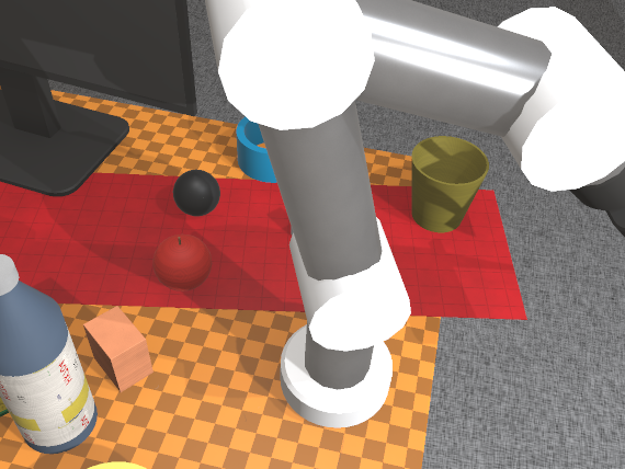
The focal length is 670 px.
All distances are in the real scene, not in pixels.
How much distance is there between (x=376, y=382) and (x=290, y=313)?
0.463 ft

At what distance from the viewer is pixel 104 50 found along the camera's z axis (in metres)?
0.77

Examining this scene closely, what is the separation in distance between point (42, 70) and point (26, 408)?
0.44 m

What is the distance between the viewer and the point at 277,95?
371 millimetres

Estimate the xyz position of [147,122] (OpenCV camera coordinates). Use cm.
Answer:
(-23.4, -15.9, 96.8)

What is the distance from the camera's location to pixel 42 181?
2.807 ft

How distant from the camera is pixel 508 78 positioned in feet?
1.32

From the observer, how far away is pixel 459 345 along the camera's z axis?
1678mm

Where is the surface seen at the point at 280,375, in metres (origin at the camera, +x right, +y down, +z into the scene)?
(-0.033, 0.143, 0.684)

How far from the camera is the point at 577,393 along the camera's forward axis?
5.228ft

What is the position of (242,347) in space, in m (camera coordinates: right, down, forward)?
(-0.073, 0.119, 0.705)

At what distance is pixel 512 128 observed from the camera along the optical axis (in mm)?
421

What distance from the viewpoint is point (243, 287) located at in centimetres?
76.2

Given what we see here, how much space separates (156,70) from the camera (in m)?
0.76
